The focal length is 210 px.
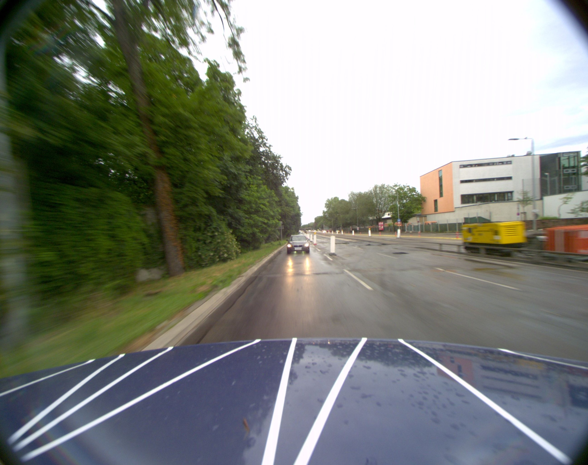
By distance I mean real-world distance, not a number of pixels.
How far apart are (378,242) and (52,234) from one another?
23.7m

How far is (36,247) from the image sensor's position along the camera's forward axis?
18.7 ft

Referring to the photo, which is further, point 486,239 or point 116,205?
point 486,239

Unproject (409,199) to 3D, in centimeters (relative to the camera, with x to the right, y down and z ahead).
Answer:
(2884, -896, 5189)

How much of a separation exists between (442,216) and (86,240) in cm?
5660

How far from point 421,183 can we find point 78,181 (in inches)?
2472

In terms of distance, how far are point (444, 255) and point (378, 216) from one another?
60.6 m

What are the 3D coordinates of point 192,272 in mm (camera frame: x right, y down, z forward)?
(-6042, 2221, 12148)

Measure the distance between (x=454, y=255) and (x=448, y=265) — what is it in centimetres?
346

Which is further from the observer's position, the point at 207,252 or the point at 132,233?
the point at 207,252

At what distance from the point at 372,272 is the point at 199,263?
34.3 ft

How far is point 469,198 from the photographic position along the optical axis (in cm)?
4199

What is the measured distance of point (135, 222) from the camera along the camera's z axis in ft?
29.1

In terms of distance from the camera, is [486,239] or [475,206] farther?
[475,206]

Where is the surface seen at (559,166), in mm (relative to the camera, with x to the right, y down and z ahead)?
(48453, -12427, 37827)

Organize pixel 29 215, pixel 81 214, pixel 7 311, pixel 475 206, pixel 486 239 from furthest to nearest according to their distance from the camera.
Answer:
1. pixel 475 206
2. pixel 486 239
3. pixel 81 214
4. pixel 29 215
5. pixel 7 311

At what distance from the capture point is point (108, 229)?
742 centimetres

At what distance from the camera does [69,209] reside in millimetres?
6409

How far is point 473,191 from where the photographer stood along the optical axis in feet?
137

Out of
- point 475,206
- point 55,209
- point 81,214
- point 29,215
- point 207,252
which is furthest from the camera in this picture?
point 475,206

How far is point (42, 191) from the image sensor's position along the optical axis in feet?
19.9

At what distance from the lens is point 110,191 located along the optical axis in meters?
8.94

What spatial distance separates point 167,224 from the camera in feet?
35.0
